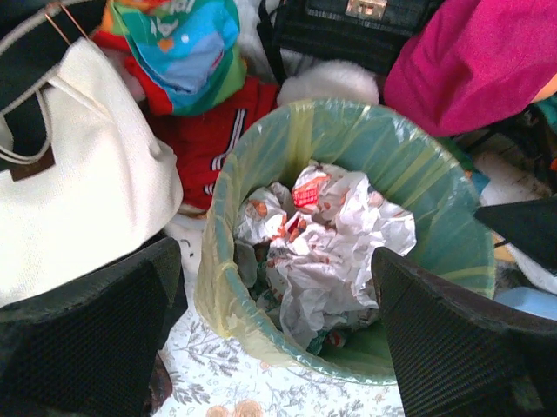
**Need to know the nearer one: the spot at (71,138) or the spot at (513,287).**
the spot at (71,138)

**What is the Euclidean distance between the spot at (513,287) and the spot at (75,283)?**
approx. 75 centimetres

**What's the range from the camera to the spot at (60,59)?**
approx. 31 centimetres

